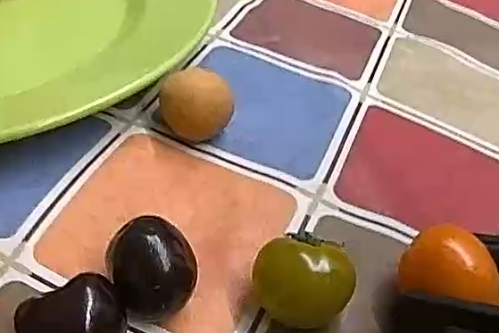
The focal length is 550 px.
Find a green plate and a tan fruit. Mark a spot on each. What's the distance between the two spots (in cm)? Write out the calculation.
Green plate: at (112, 7), depth: about 24.8 cm
Tan fruit: at (195, 99), depth: about 18.4 cm
Gap in the image plane: about 7.9 cm
Depth gap = 24.8 - 18.4 = 6.4 cm
Distance = sqrt(gap in the image plane^2 + depth gap^2) = sqrt(7.9^2 + 6.4^2) = 10.2 cm
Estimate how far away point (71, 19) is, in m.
0.239
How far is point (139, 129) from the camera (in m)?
0.201
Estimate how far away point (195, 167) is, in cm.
19.0
